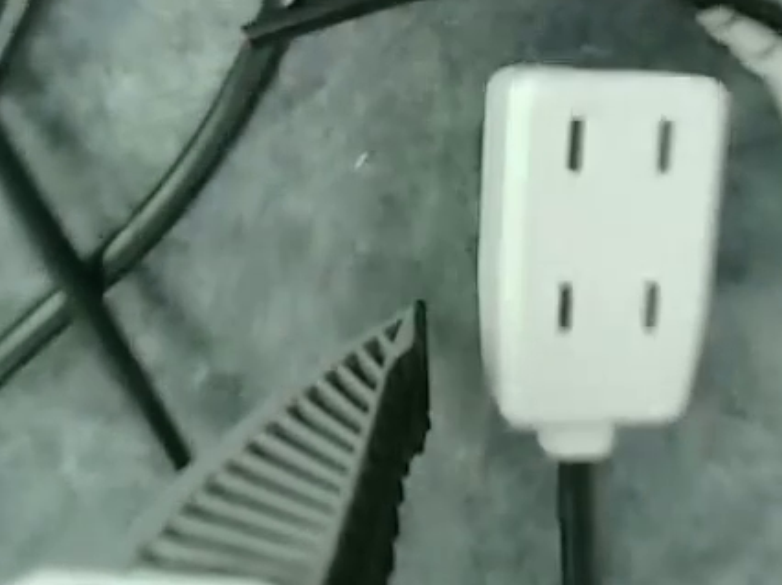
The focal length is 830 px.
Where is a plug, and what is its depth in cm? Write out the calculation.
Pixel: (601, 160)
Endpoints: (480, 260), (711, 272)
Apparent size = √((711 - 480)² + (272 - 260)²) = 231 px
Real size ≈ 2.8 cm
Distance = focal length × real size / apparent size = 830 × 2.8 / 231 = 10.1 cm
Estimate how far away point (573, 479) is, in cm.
12.4
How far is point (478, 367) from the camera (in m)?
0.122
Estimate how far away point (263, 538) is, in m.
0.081
